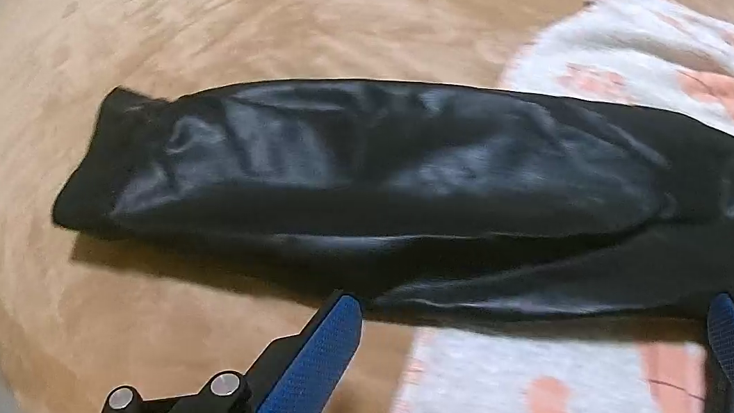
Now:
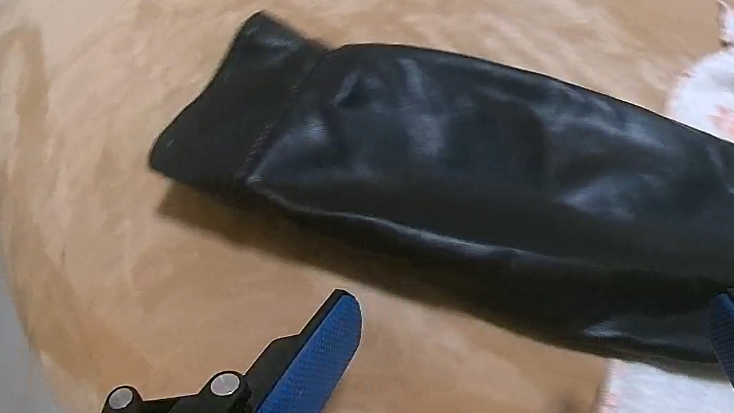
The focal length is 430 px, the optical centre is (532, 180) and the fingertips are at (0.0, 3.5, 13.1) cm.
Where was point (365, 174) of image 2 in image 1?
[191, 197]
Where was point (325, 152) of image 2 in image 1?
[162, 185]
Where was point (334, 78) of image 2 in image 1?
[170, 125]
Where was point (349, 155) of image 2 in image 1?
[179, 183]
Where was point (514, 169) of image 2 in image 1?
[319, 168]
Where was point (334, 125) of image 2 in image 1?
[168, 162]
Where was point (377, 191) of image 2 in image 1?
[198, 207]
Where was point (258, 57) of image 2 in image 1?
[116, 123]
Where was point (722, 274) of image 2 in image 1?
[549, 228]
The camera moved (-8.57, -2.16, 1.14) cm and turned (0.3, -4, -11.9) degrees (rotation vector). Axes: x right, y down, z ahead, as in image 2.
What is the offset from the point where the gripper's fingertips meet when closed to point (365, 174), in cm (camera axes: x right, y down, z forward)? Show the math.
Match in image 1: (191, 197)
Lens distortion: too large to triangulate
Depth by eye ≈ 15.2 cm
Right of the camera ≈ -6.2 cm
Down from the camera ≈ -0.2 cm
From the fingertips = (right, down, depth) - fingertips = (-6.2, -0.2, 15.2) - (0.0, 3.5, 13.1) = (-6.2, -3.7, 2.1) cm
Between the fingers? no
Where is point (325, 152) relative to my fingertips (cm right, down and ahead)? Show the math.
Match in image 1: (162, 185)
Lens distortion: too large to triangulate
Depth by eye ≈ 14.8 cm
Right of the camera ≈ -7.8 cm
Down from the camera ≈ -1.0 cm
From the fingertips = (right, down, depth) - fingertips = (-7.8, -1.0, 14.8) - (0.0, 3.5, 13.1) = (-7.8, -4.5, 1.7) cm
Between the fingers? no
